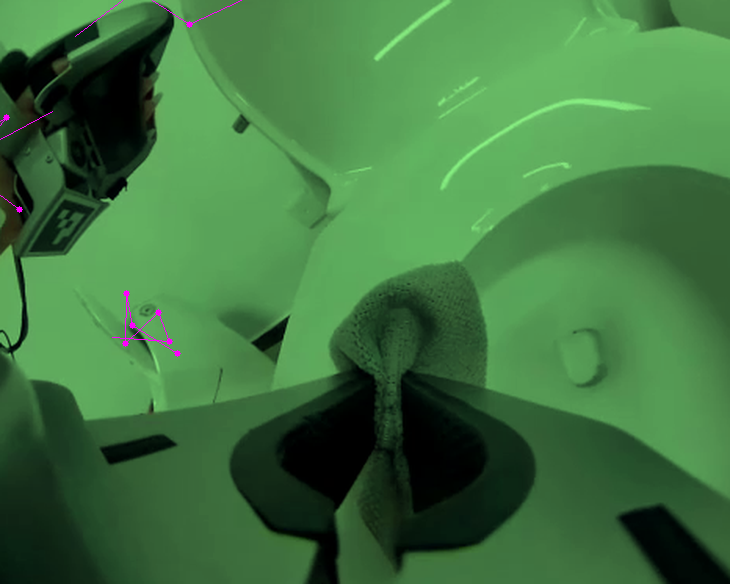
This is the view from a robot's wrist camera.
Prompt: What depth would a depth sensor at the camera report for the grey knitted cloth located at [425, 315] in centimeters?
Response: 11

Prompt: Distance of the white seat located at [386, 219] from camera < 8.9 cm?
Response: Nope

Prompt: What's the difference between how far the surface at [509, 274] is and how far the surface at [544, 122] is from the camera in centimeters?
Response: 13

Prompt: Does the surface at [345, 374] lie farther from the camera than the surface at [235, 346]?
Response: Nope

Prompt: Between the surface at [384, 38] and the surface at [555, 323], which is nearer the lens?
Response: surface at [384, 38]

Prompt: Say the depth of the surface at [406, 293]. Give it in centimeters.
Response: 11

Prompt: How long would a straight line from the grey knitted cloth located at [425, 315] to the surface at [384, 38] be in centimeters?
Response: 23

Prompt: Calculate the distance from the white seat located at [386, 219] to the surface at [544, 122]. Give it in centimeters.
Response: 12

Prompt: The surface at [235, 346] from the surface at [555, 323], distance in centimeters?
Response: 85

